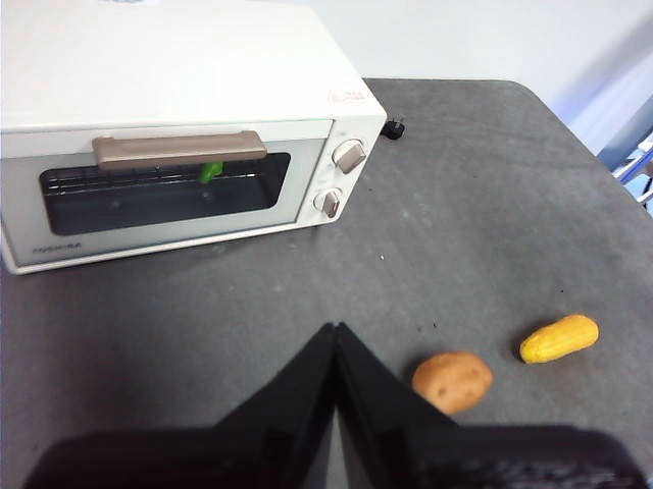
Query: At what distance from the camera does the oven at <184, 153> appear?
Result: 37.0 centimeters
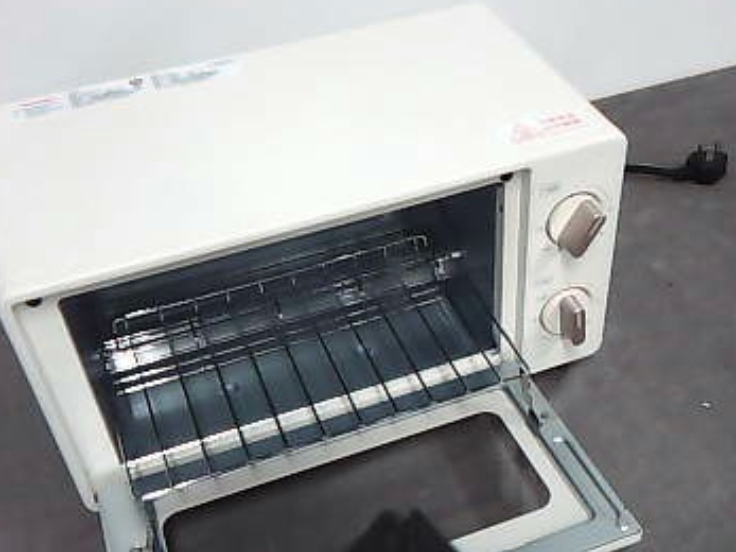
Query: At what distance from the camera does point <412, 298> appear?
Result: 71.5 centimeters
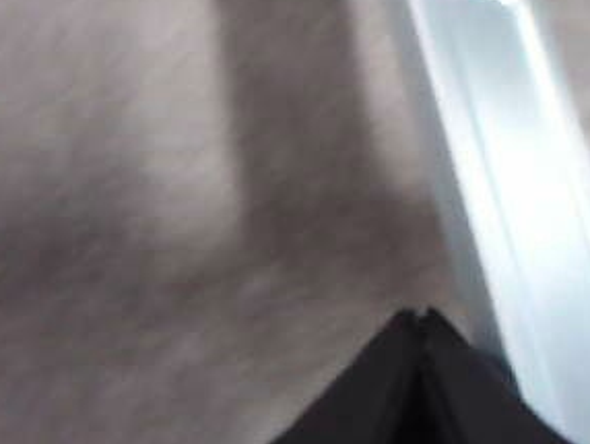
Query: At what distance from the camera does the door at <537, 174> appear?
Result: 13.1 centimeters
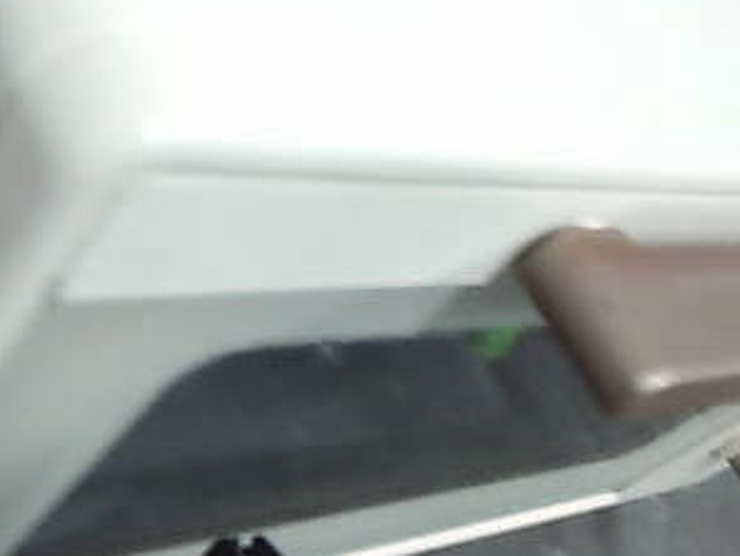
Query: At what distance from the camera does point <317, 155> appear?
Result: 12.6 centimeters
